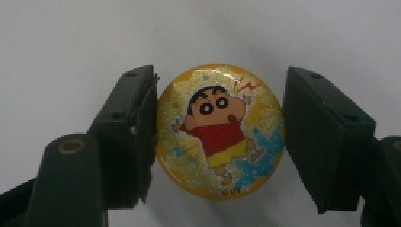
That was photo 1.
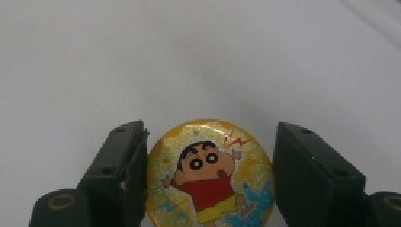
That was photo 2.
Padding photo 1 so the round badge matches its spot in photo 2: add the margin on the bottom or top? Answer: top
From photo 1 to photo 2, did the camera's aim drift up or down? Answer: up
